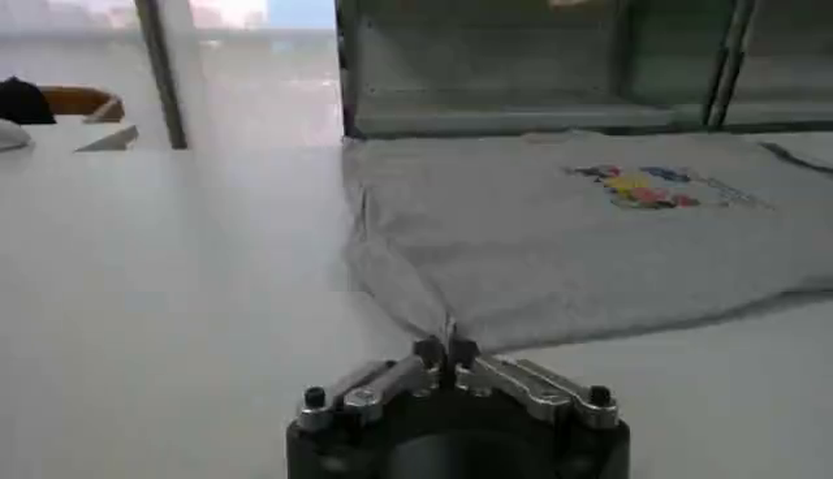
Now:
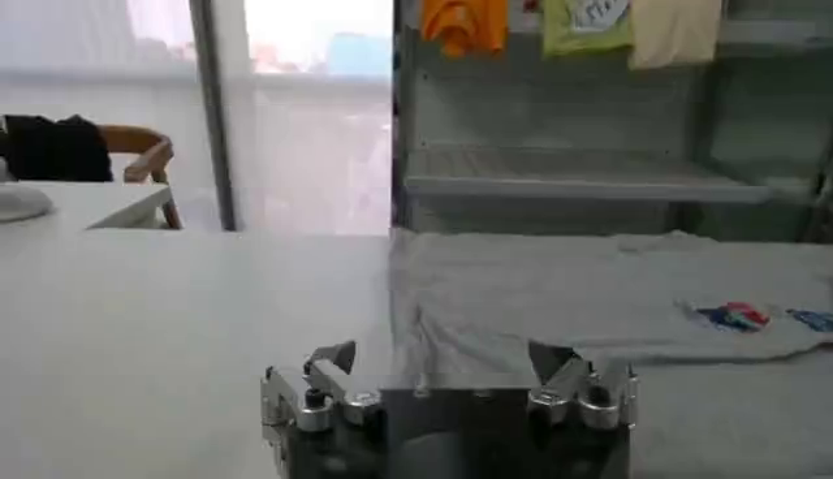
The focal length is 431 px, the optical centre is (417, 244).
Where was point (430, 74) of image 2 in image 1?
[373, 21]
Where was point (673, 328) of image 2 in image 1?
[553, 180]
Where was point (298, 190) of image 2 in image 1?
[254, 145]
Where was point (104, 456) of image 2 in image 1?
[147, 253]
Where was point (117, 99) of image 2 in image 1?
[54, 60]
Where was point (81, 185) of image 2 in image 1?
[50, 126]
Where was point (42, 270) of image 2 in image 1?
[46, 176]
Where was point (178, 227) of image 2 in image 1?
hidden
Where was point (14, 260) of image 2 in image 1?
[18, 173]
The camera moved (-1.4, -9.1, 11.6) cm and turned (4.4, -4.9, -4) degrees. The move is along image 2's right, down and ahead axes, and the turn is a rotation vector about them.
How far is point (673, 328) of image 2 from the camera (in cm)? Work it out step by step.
Match in image 1: (553, 180)
Lens distortion: small
With the camera's turn undone = (553, 180) rotated by (-4.4, 4.9, 4) degrees = (597, 223)
Disparity in y = 223 - 328 = -105 px
Pixels from centre = 223 - 244 = -21 px
Depth = (focal length · move down - pixels from centre · move ahead) / disparity = (431 · (-9.1) - (-21) · 11.6) / (-105) = (-3922.1 - (-243.6)) / (-105) = -3678.5 / (-105) = 35.0 cm
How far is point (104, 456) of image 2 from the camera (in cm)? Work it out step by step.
Match in image 1: (147, 253)
Lens distortion: small
With the camera's turn undone = (147, 253) rotated by (-4.4, 4.9, 4) degrees = (194, 268)
Disparity in y = 268 - 456 = -188 px
Pixels from centre = 268 - 244 = 24 px
Depth = (focal length · move down - pixels from centre · move ahead) / disparity = (431 · (-9.1) - 24 · 11.6) / (-188) = (-3922.1 - 278.4) / (-188) = -4200.5 / (-188) = 22.3 cm
